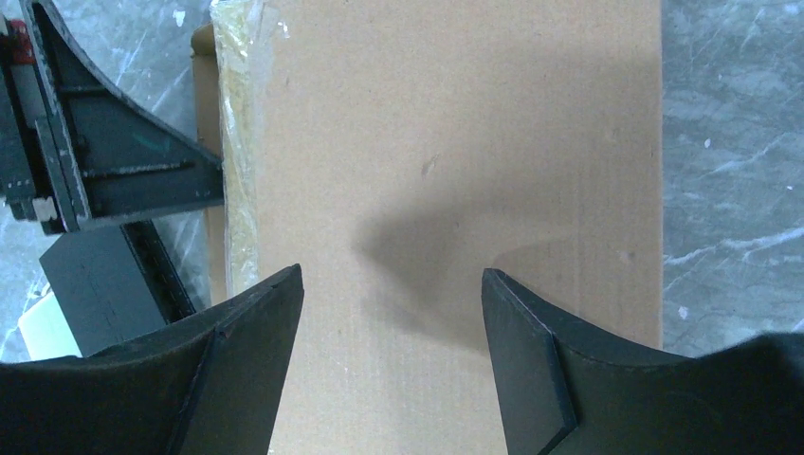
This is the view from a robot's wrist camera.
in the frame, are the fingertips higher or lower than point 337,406 In the frame, the fingertips appear higher than point 337,406.
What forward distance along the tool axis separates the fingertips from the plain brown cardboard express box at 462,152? 4 centimetres in the pointing direction.
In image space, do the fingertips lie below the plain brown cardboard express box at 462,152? Yes.
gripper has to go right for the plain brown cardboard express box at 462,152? Yes.
